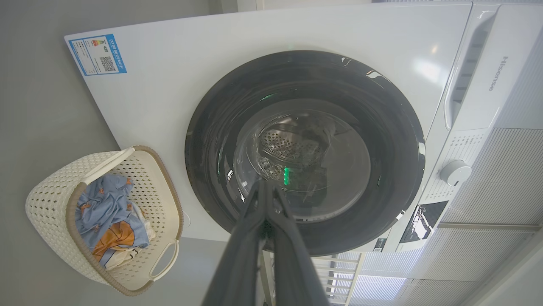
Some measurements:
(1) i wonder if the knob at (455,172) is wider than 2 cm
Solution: yes
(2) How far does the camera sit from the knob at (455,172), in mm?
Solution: 392
